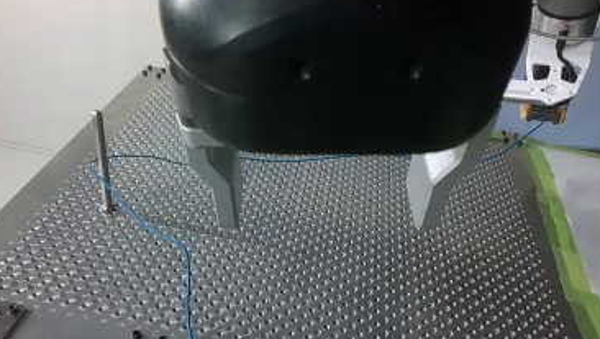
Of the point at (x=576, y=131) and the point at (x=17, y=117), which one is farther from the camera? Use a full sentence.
Of the point at (x=17, y=117) and the point at (x=576, y=131), the more remote from the camera is the point at (x=17, y=117).
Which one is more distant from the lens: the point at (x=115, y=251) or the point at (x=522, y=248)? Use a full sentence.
For the point at (x=115, y=251) versus the point at (x=522, y=248), the deeper object is the point at (x=522, y=248).
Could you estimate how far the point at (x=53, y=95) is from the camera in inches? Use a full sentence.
The estimated depth of the point at (x=53, y=95) from the camera is 68.0 inches.
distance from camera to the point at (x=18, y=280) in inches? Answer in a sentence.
The camera's distance to the point at (x=18, y=280) comes out to 22.9 inches.
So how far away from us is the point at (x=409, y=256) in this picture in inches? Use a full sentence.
Measured from the camera, the point at (x=409, y=256) is 28.1 inches away.
